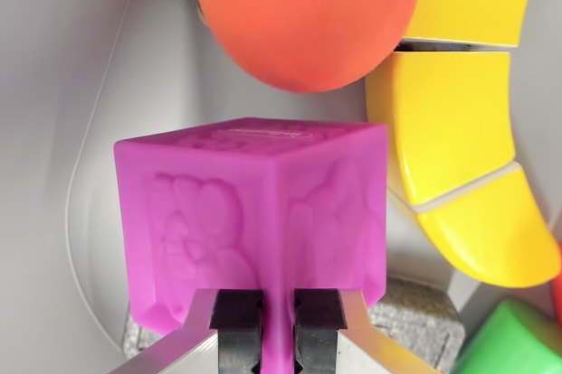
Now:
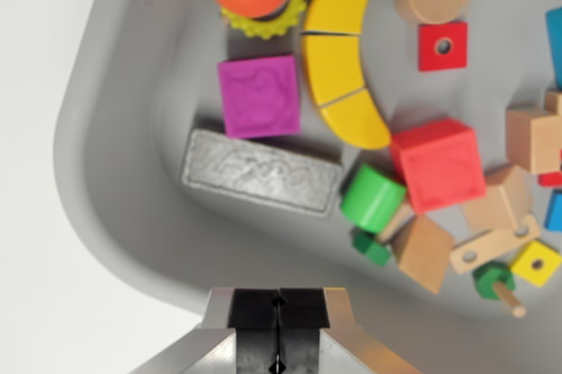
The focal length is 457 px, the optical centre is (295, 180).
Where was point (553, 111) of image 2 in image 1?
out of view
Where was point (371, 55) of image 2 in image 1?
[525, 90]
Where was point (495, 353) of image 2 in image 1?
out of view
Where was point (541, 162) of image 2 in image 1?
out of view
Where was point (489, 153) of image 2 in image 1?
out of view
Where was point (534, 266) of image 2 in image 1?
out of view
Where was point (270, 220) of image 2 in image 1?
out of view
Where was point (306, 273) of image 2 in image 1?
out of view
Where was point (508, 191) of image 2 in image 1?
out of view
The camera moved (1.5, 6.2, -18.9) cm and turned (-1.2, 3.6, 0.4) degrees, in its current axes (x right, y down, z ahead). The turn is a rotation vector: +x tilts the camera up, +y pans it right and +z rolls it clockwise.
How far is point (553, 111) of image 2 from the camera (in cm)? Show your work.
Match in image 1: out of view, so can't triangulate
Depth by eye ≈ 37.2 cm
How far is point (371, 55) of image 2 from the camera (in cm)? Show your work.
Match in image 1: (525, 90)
Lens distortion: small
Without the rotation = (525, 90) rotated by (1.2, -3.6, -0.4) degrees = (490, 81)
Shift in x = 490 - 371 = 119 px
Pixels from centre = 490 - 295 = 195 px
Depth = (focal length · move right - pixels from centre · move ahead) / shift = (457 · 1.5 - 195 · (-18.9)) / 119 = (685.5 - (-3685.5)) / 119 = 4371 / 119 = 36.7 cm
